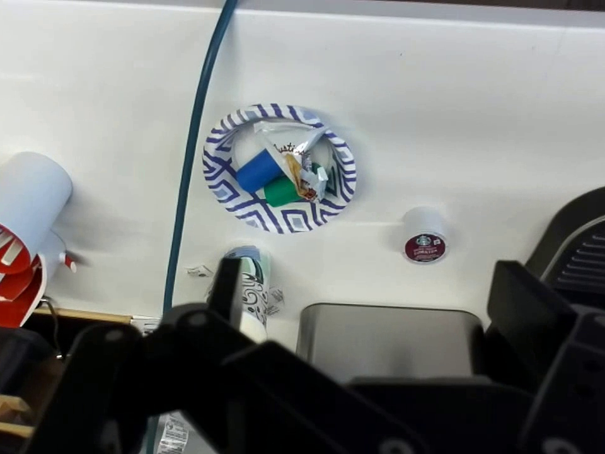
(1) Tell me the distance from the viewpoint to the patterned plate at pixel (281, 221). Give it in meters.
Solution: I'd say 0.496 m.
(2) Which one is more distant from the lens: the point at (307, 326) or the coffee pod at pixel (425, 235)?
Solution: The point at (307, 326) is further away.
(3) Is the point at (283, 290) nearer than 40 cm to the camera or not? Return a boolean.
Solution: false
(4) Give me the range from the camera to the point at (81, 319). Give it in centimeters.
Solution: Approximately 71.8 cm.
